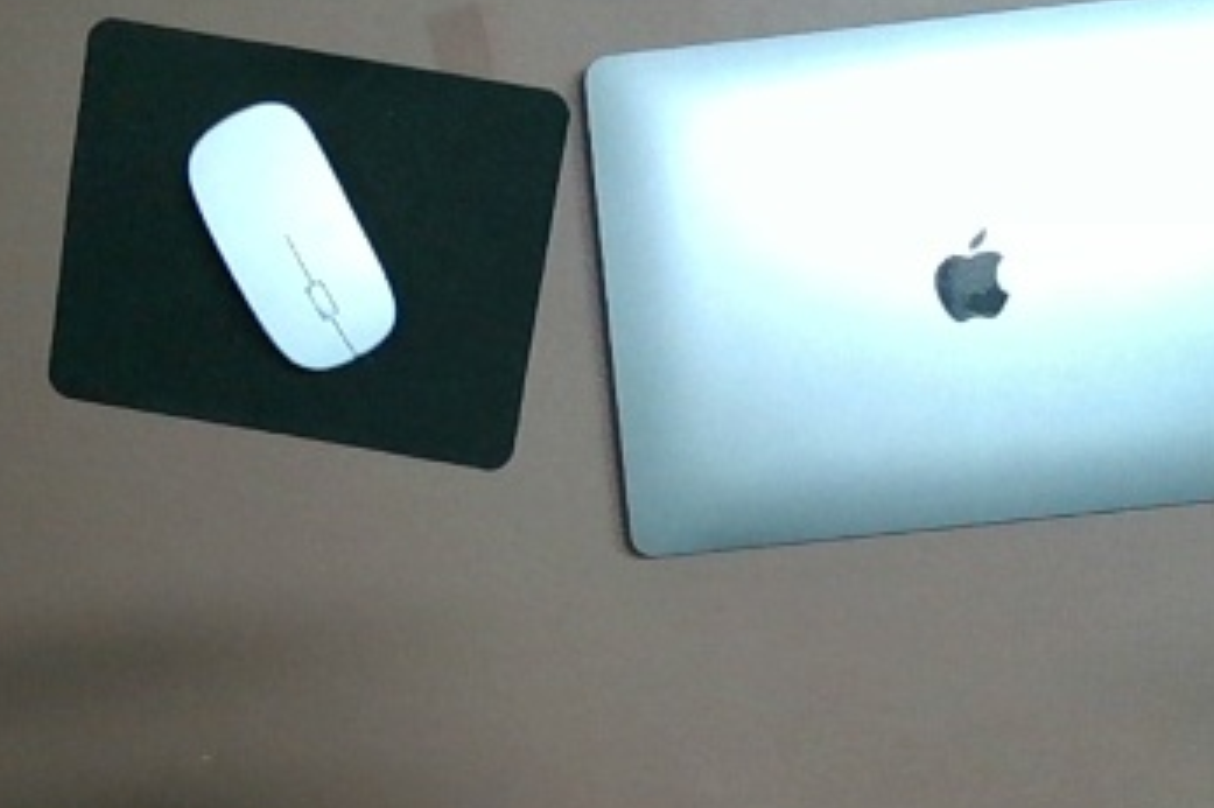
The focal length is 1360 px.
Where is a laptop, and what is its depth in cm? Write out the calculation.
Pixel: (970, 271)
Endpoints: (949, 22), (1001, 519)
Apparent span = √((1001 - 949)² + (519 - 22)²) = 500 px
True span ≈ 20.9 cm
Depth = focal length · true span / apparent span = 1360 · 20.9 / 500 = 56.8 cm
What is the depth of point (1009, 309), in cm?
57.2
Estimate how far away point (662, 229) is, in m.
0.571
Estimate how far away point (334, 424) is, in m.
0.594
